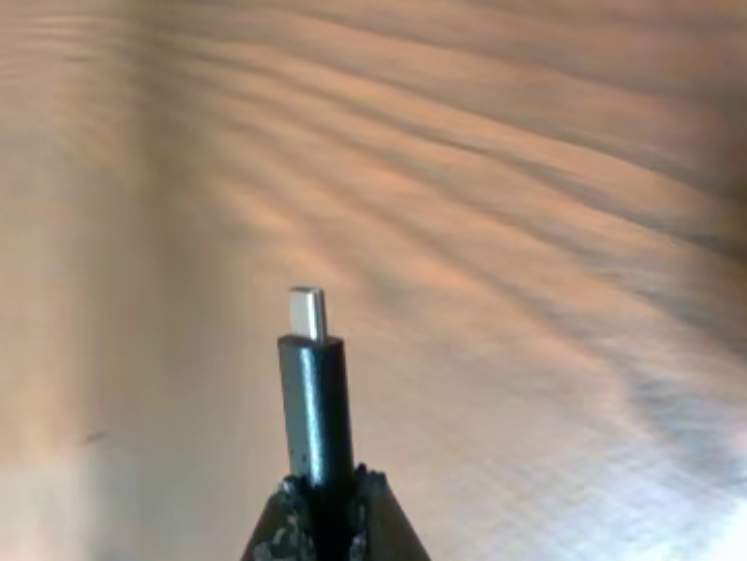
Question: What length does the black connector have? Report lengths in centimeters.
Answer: From one end to the other, the black connector is roughly 2.8 cm.

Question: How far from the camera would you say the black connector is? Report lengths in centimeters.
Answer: The picture puts the black connector at a depth of 8.9 cm.

